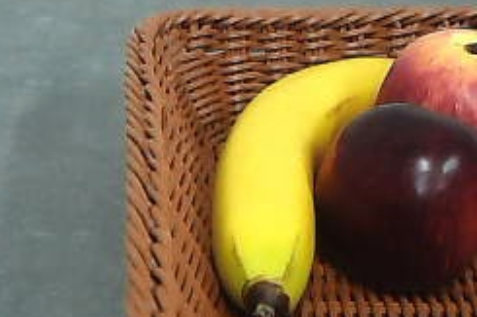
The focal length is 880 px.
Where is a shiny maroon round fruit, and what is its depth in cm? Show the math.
Location: (403, 193)
Edges: (369, 283), (439, 114)
Apparent span = sqrt((439 - 369)^2 + (283 - 114)^2) = 183 px
Actual span ≈ 6.5 cm
Distance = focal length * actual span / apparent span = 880 * 6.5 / 183 = 31.3 cm
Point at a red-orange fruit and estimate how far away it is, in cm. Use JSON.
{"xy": [476, 84], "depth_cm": 34.0}
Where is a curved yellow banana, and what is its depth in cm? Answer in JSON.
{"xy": [273, 187], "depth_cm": 31.3}
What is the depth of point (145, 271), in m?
0.246
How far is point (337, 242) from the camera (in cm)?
32.5
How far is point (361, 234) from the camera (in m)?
0.315
